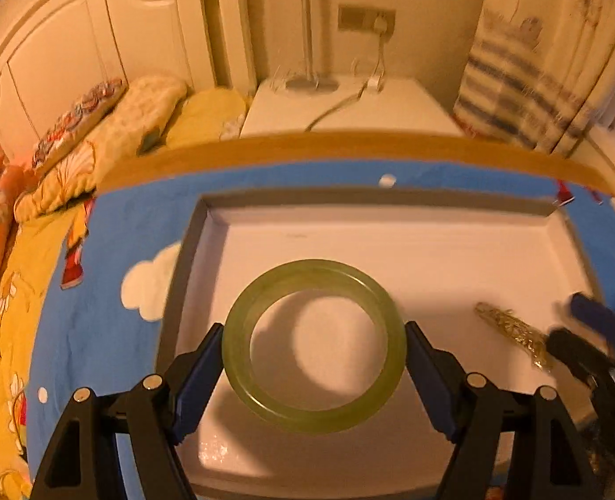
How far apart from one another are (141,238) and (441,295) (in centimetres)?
22.5

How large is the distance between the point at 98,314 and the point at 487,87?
809 mm

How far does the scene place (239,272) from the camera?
0.561 feet

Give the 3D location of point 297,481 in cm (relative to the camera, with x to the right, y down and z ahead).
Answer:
(-0.6, 11.7, 10.0)

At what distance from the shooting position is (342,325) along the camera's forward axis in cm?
14.9

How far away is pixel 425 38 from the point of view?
619 mm

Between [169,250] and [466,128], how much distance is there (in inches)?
28.35

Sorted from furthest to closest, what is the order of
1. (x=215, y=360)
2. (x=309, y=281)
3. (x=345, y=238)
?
(x=345, y=238), (x=309, y=281), (x=215, y=360)

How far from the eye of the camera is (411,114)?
0.579 meters

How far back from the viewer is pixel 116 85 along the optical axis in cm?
53.4

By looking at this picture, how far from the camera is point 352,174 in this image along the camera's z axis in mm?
216

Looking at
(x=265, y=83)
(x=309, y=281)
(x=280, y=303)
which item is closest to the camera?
(x=309, y=281)

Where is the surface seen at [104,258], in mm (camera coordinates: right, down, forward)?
(-170, 6, 181)

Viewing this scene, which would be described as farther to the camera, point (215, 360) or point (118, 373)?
point (118, 373)

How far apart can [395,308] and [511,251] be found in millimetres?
137

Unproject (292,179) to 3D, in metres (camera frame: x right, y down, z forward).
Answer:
(-0.012, -0.057, 0.214)

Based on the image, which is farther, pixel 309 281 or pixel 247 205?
pixel 247 205

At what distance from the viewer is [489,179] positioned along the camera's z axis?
213 millimetres

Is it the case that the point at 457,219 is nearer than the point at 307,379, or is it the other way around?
the point at 307,379

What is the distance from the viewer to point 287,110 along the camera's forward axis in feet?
1.972

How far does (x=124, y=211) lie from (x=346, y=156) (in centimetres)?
21.2

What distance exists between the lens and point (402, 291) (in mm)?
158

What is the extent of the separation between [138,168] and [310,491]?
32.6cm
